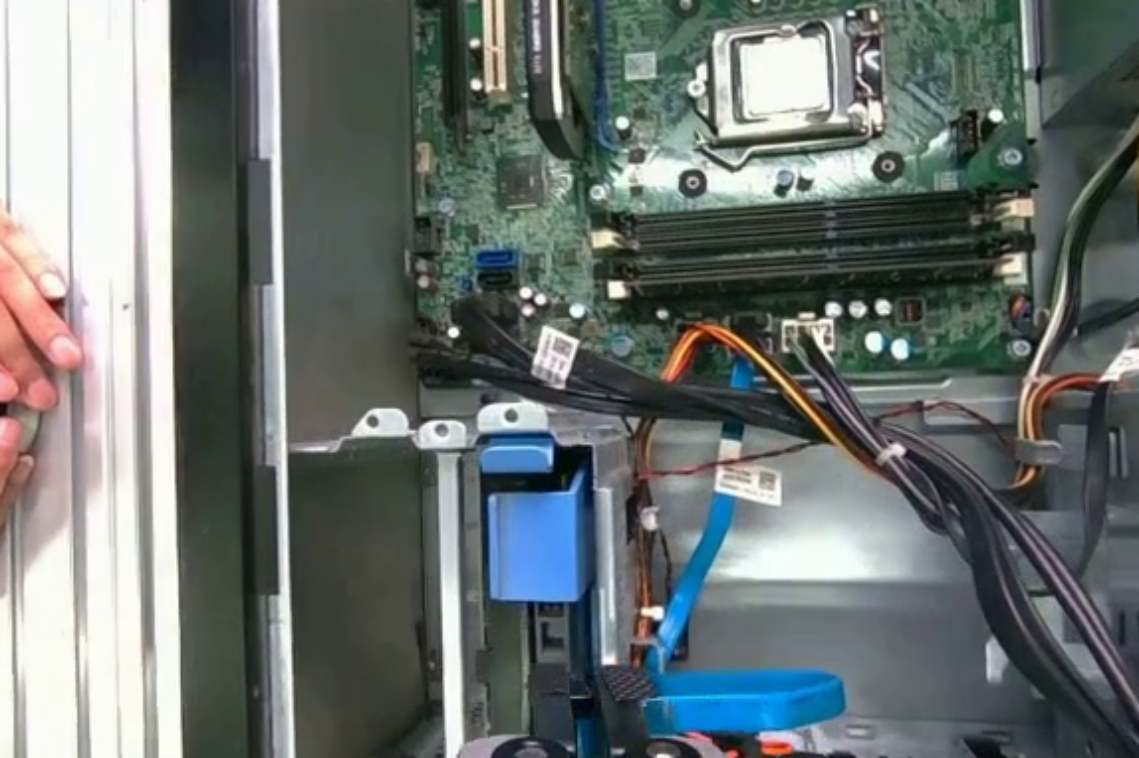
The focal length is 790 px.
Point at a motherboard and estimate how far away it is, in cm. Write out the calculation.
Location: (747, 122)
Edges: (415, 142), (1028, 142)
Apparent size = 1028 - 415 = 613 px
Real size ≈ 24.8 cm
Depth = focal length · real size / apparent size = 790 · 24.8 / 613 = 32.0 cm
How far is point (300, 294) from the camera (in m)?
0.25
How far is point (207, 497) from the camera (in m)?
0.19
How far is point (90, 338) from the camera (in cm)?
40.9
